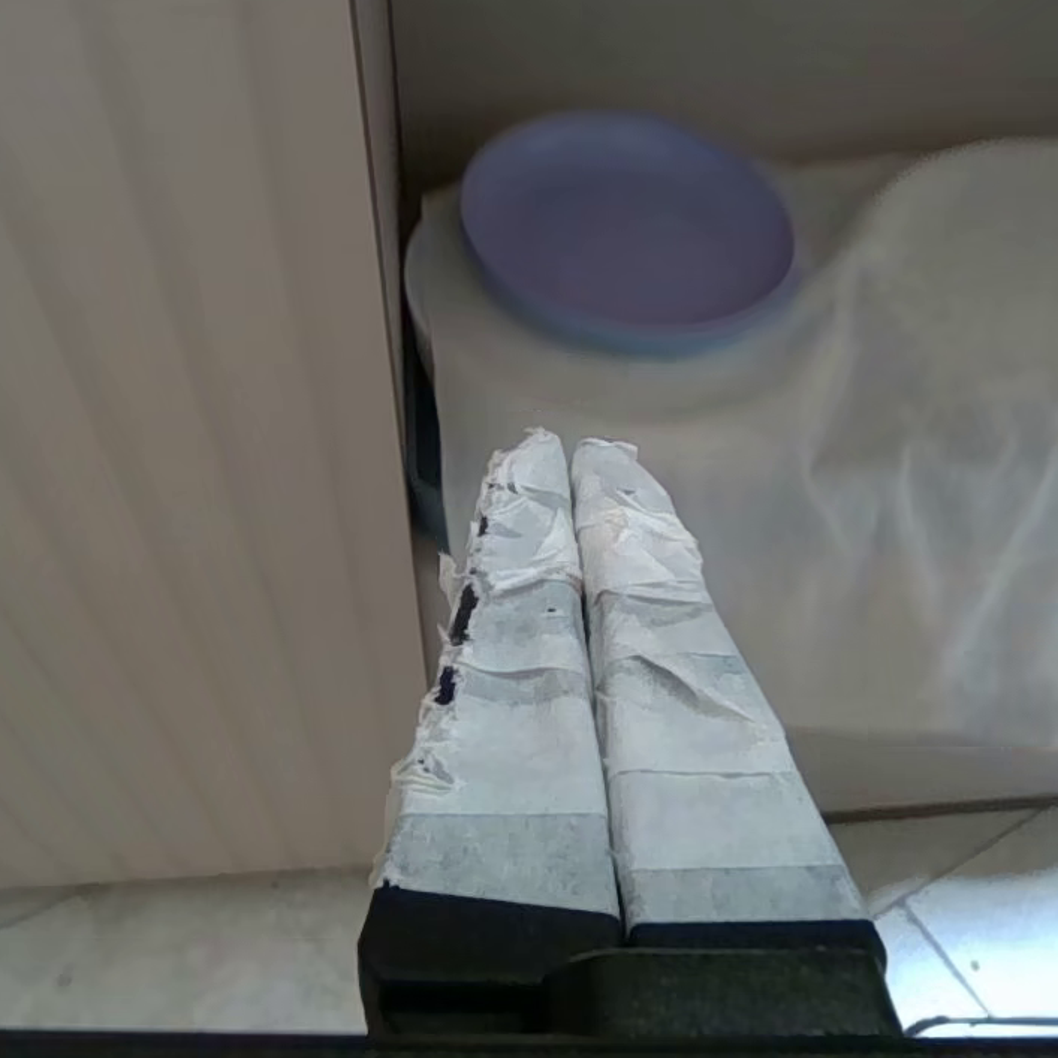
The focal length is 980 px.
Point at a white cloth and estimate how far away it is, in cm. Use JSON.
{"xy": [1054, 469], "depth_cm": 50.1}
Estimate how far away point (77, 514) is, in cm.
42.8
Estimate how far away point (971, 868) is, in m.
0.82
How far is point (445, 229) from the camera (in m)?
0.57
